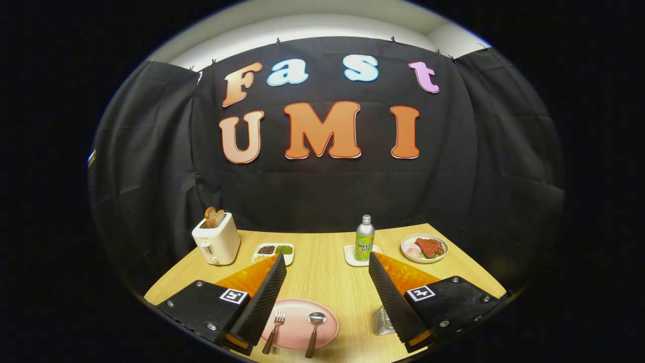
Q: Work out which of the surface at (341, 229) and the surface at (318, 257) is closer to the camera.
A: The surface at (318, 257)
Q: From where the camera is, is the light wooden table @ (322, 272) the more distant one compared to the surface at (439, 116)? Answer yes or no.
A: No
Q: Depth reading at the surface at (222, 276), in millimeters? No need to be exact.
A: 401 millimetres
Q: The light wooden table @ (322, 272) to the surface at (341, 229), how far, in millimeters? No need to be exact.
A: 391 millimetres
